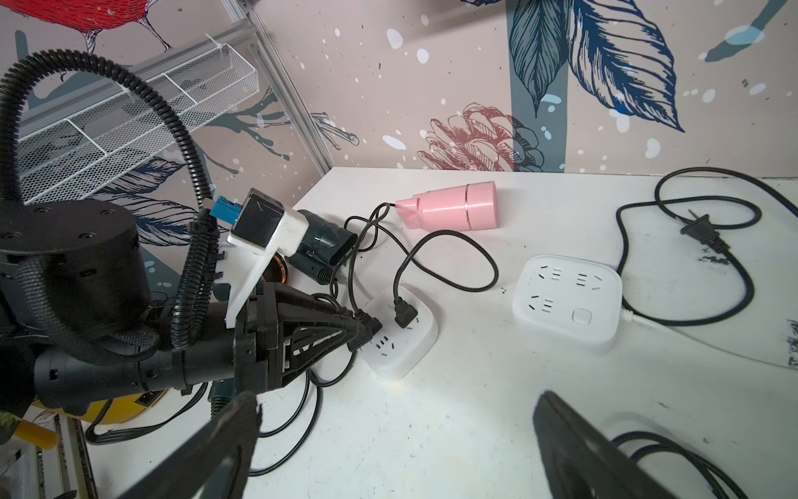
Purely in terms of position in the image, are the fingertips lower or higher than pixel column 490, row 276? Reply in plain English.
In the image, the fingertips appear lower than pixel column 490, row 276.
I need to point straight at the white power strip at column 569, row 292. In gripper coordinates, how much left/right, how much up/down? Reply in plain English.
The in-plane displacement from the gripper axis to the white power strip at column 569, row 292 amounts to 19 centimeters right and 9 centimeters down.
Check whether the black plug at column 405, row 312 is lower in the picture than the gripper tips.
No.
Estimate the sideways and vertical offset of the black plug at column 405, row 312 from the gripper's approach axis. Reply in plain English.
To center the black plug at column 405, row 312 on the tool axis, the gripper moves 1 centimeter right and 14 centimeters down.
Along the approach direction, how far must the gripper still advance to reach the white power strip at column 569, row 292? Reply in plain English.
The axial distance from the jaws to the white power strip at column 569, row 292 is 19 centimeters.
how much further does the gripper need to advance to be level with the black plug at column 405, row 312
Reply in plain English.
Counting only the direction the gripper points, the black plug at column 405, row 312 is ahead of the jaw tips by 21 centimeters.
